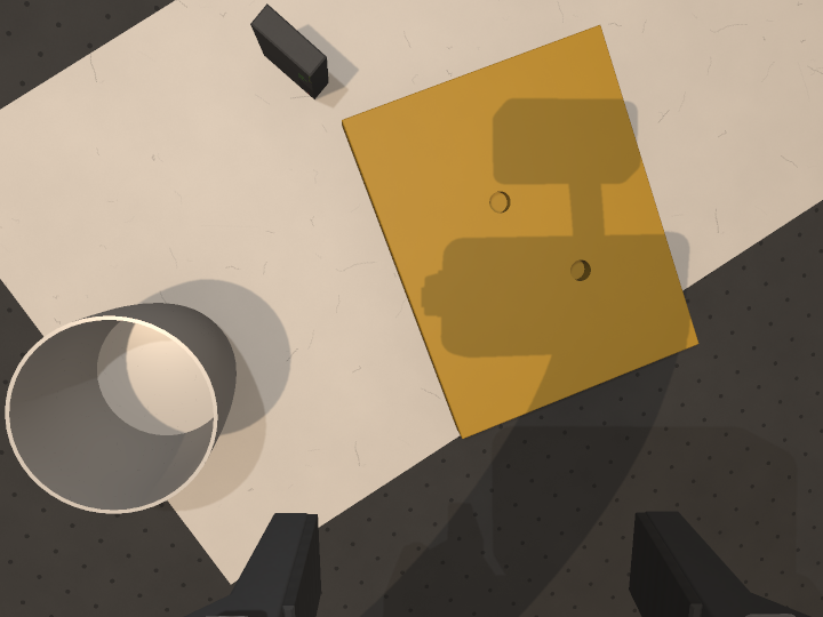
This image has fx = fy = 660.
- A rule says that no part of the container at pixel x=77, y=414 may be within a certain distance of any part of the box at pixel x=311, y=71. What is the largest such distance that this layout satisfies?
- ~123 millimetres
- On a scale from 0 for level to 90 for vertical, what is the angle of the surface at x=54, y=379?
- ~87 deg
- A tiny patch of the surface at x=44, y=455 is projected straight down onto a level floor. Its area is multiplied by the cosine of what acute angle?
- ~89 deg
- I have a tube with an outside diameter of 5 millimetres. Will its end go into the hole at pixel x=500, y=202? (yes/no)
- yes
